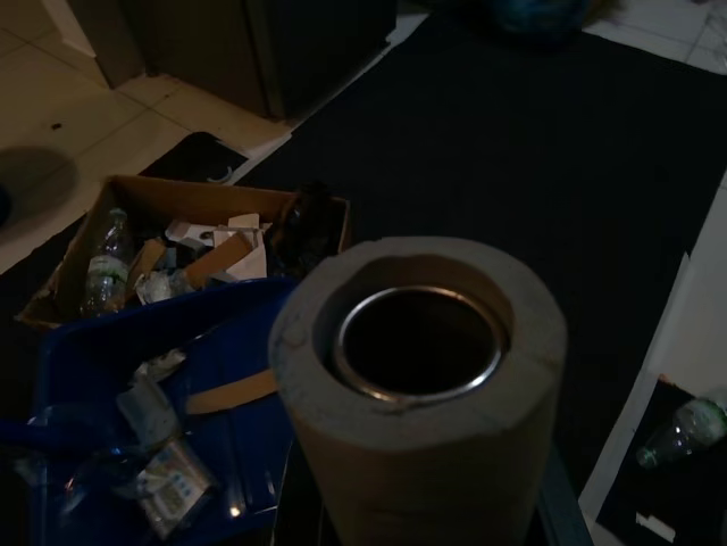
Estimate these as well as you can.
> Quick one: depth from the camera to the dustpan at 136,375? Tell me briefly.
60.2 cm from the camera.
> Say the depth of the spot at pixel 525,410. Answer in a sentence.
Its depth is about 6.5 cm.
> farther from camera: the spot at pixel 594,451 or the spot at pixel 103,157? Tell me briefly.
The spot at pixel 103,157.
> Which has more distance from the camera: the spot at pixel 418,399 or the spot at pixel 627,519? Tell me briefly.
the spot at pixel 627,519
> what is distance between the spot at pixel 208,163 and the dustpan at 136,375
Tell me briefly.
Roughly 62.6 cm in a straight line.
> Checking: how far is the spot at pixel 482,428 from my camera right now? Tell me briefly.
Around 6.4 cm.
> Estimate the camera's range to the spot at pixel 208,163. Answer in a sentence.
I'd estimate 108.8 cm.
